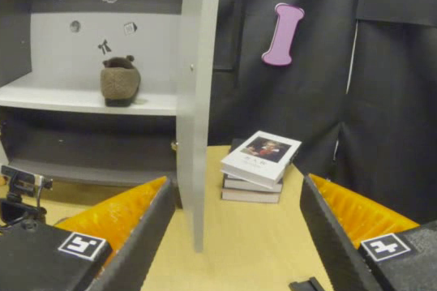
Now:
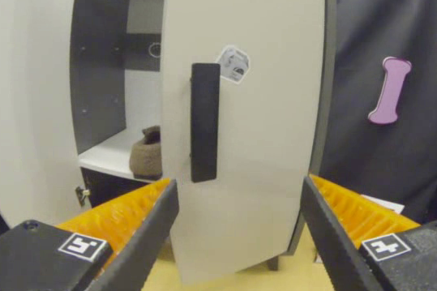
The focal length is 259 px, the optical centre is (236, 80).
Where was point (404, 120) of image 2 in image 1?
[299, 63]
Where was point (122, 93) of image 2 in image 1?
[28, 34]
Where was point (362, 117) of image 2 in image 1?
[256, 58]
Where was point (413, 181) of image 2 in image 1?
[314, 124]
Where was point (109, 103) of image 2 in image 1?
[16, 43]
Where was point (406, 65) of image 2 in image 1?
[299, 12]
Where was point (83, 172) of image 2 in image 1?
out of view
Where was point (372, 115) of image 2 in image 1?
[265, 56]
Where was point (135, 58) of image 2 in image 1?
[41, 2]
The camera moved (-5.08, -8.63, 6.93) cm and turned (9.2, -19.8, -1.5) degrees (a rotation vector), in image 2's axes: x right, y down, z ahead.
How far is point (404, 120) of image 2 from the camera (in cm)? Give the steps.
Same point in image 1: (299, 63)
Lens distortion: too large to triangulate
Depth ≈ 89.5 cm
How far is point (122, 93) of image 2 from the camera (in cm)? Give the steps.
Same point in image 1: (28, 34)
Lens distortion: too large to triangulate
Depth ≈ 70.5 cm
